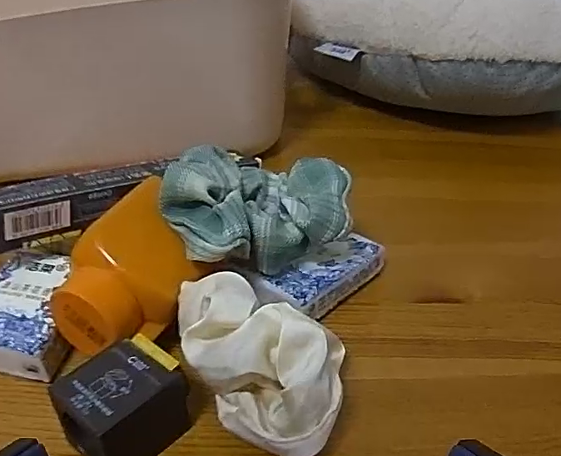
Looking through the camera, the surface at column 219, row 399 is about twenty-two centimetres away.
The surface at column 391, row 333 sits twenty-seven centimetres from the camera.
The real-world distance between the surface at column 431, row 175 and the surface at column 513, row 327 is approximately fourteen centimetres.
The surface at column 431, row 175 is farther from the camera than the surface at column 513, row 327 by twelve centimetres.
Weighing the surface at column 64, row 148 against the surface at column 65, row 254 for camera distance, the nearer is the surface at column 65, row 254.
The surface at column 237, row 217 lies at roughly twenty-five centimetres from the camera.
